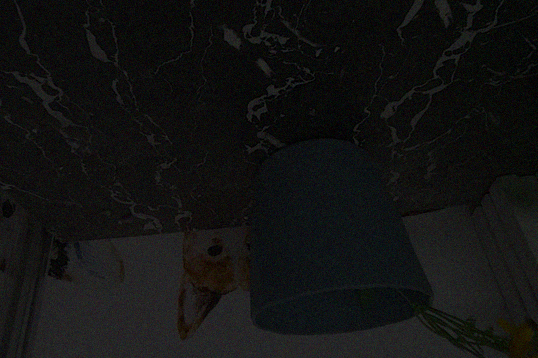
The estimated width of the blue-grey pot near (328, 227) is 11.3 centimetres.
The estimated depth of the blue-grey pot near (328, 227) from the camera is 28.9 centimetres.
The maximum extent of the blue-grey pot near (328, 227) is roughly 16.9 centimetres.
